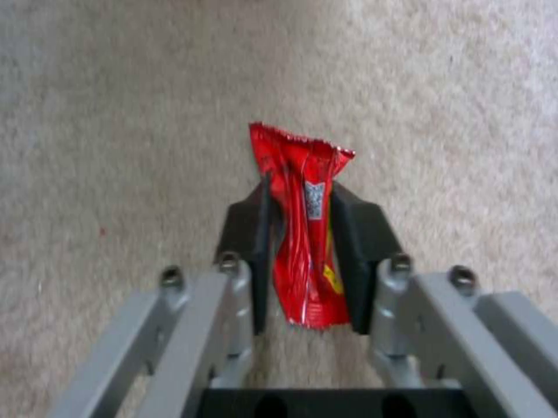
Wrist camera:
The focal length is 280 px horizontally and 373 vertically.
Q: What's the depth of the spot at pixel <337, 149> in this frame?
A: 12.7 centimeters.
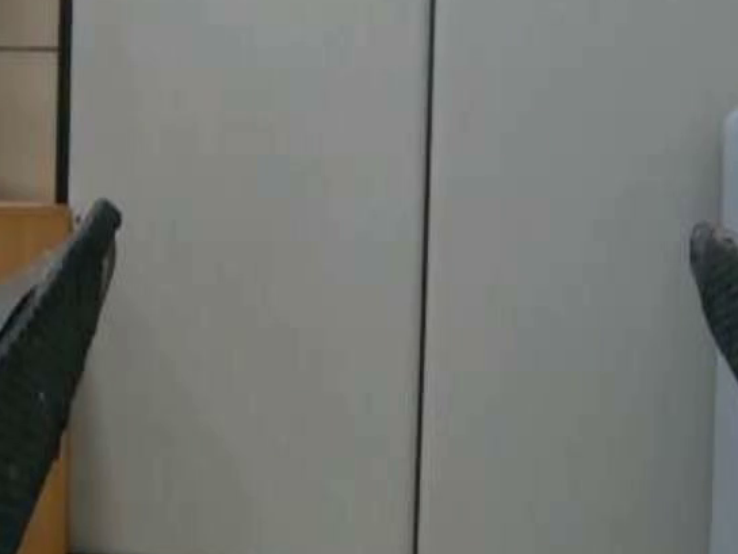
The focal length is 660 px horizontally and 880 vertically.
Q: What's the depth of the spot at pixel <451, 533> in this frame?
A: 98.2 centimeters.
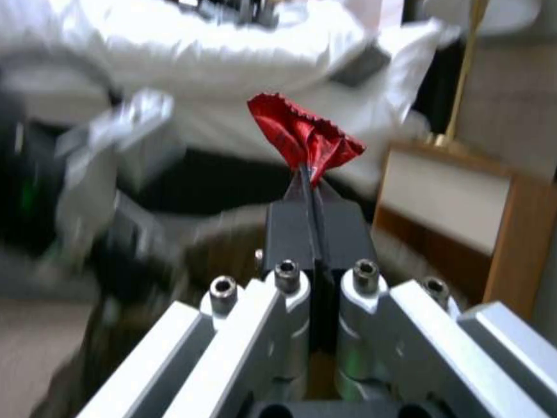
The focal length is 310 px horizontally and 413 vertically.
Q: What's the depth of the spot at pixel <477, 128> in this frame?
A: 105.2 centimeters.
